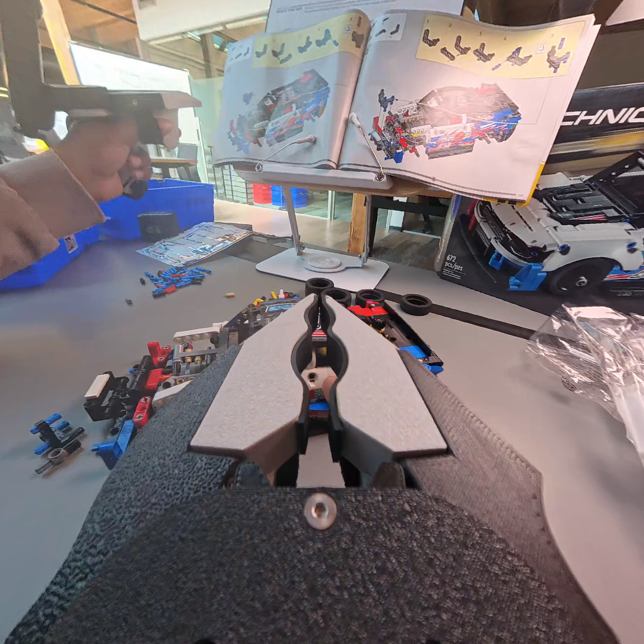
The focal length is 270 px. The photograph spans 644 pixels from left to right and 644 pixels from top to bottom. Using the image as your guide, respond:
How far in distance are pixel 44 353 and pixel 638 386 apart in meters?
0.53

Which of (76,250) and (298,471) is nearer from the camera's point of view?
(298,471)

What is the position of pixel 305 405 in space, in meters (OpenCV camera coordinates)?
(-0.005, 0.023, 0.074)

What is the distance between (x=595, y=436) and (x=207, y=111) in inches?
242.40

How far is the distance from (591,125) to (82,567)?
50.3 cm

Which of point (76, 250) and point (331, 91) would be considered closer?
point (331, 91)

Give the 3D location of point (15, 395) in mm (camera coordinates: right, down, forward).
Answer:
(-263, 63, 232)

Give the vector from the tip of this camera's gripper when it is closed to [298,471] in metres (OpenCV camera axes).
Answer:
(-0.016, 0.117, 0.032)

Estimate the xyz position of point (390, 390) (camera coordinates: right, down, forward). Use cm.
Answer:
(2.0, 2.0, 7.9)

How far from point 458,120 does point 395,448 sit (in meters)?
0.43

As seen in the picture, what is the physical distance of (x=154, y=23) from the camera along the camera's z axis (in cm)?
435.3

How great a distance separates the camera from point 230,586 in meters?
0.04

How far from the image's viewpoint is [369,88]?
354mm

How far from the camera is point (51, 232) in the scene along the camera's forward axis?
12.04 inches

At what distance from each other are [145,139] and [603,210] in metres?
0.56

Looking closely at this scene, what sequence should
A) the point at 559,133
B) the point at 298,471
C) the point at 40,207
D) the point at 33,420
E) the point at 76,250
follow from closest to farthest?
the point at 298,471, the point at 33,420, the point at 40,207, the point at 559,133, the point at 76,250

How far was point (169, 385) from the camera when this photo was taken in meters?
0.20

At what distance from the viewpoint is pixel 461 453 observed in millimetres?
63

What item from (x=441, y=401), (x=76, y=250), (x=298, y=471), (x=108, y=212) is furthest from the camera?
(x=108, y=212)

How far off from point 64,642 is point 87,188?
1.370 ft

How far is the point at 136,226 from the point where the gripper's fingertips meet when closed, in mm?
664

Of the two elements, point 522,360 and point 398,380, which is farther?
point 522,360

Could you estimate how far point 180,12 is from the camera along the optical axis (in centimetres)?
406.0

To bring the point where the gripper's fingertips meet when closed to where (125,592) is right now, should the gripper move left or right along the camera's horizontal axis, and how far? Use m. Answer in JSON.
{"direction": "left", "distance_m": 0.029}

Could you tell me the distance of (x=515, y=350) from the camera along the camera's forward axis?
1.037 ft

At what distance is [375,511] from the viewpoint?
49mm

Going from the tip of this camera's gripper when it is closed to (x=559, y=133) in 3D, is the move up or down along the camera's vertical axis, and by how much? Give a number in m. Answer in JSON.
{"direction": "up", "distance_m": 0.212}
